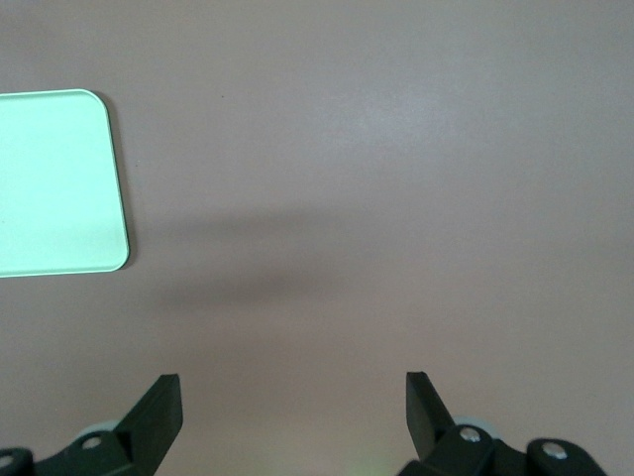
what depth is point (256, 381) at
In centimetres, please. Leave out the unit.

62.9

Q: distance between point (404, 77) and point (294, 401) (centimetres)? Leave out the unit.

52.8

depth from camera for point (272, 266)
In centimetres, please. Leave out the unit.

58.8

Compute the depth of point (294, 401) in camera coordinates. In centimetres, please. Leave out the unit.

63.5

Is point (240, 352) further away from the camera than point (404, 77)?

yep

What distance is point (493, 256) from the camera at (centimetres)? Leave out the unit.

57.6

